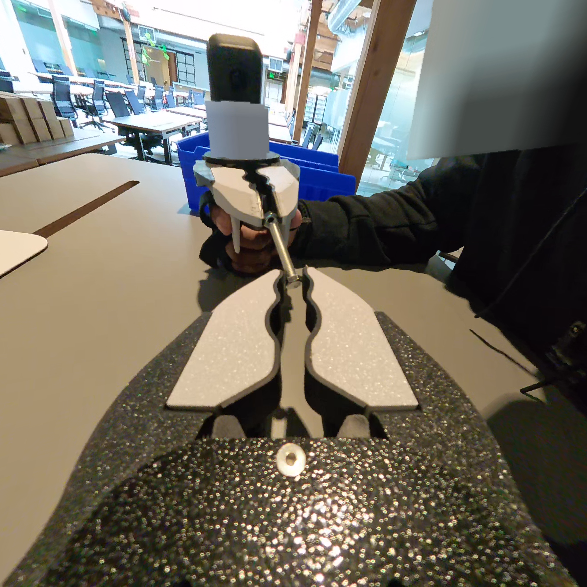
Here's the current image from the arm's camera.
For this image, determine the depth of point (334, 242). 34.9cm from the camera.
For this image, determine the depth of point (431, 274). 39.5cm from the camera.
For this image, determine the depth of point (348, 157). 162.0cm from the camera.
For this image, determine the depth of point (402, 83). 375.7cm from the camera.
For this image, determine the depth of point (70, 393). 16.5cm from the camera.
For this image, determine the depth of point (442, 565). 3.8cm from the camera.
